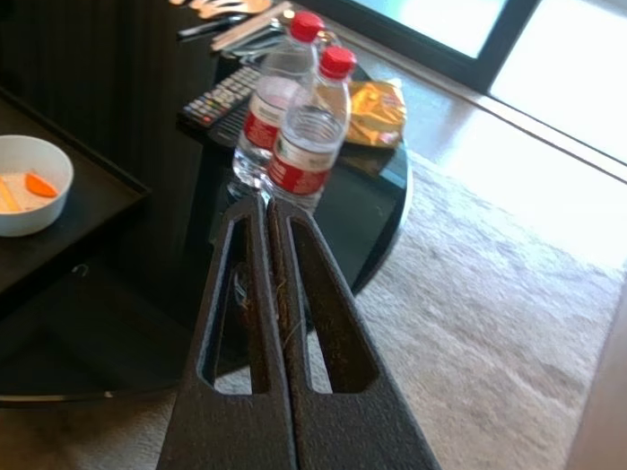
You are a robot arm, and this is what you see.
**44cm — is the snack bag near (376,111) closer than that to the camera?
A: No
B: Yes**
A

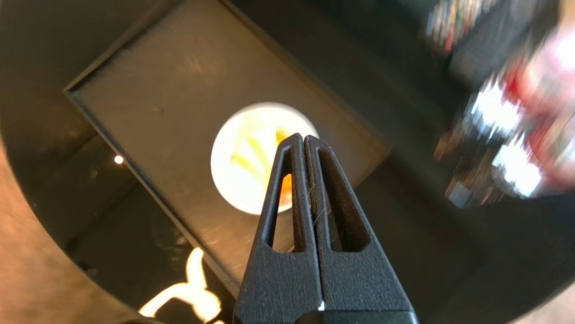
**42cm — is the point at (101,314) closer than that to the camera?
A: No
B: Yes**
A

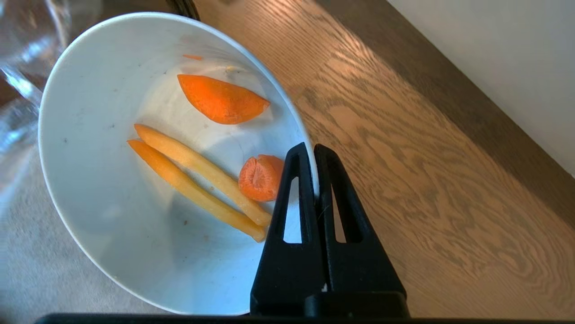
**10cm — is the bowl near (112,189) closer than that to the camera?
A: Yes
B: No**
B

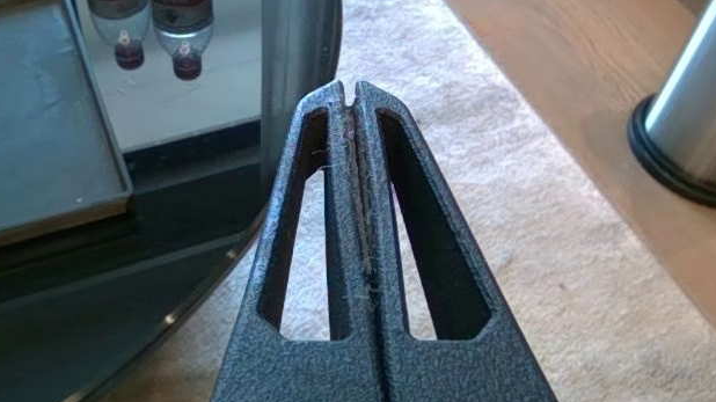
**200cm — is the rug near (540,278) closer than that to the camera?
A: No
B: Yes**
B

